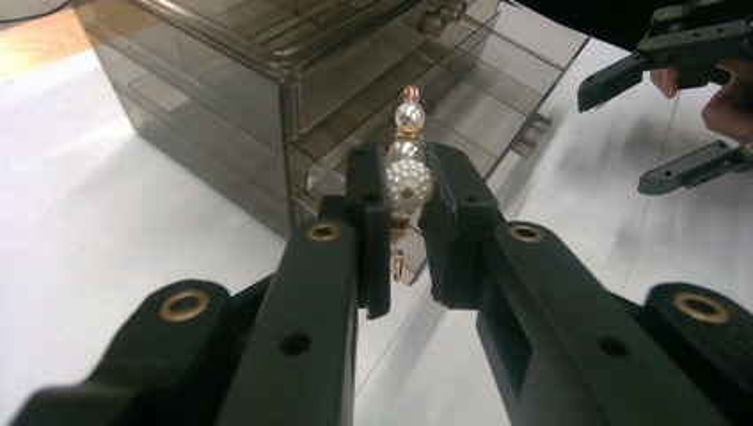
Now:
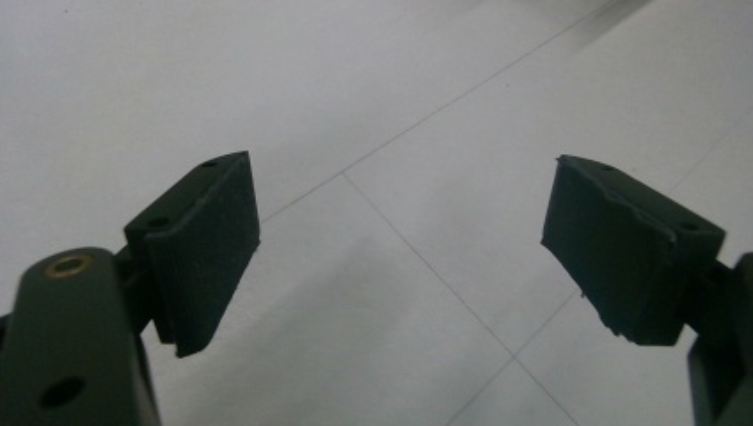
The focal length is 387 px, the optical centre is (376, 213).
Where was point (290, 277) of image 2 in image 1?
out of view
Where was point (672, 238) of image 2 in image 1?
on the gripper
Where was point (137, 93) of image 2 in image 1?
out of view
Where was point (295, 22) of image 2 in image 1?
out of view
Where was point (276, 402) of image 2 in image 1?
out of view
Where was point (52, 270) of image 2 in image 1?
on the gripper
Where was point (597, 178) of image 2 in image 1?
on the gripper
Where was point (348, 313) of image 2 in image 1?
out of view
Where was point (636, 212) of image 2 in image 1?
on the gripper
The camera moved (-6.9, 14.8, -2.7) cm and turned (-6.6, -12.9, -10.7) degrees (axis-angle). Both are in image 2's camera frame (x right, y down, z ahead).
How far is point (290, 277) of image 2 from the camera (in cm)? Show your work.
Same point in image 1: out of view, so can't triangulate
Depth ≈ 13.7 cm
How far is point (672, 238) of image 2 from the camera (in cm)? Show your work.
Same point in image 1: it moves with the camera, so can't triangulate
Depth ≈ 6.6 cm
